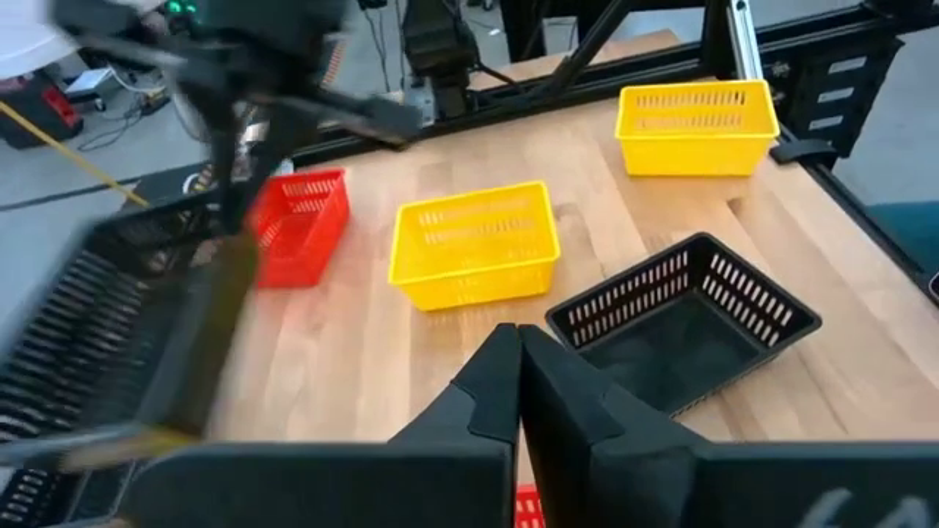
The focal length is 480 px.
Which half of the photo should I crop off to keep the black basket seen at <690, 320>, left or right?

left

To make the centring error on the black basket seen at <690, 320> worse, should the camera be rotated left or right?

left

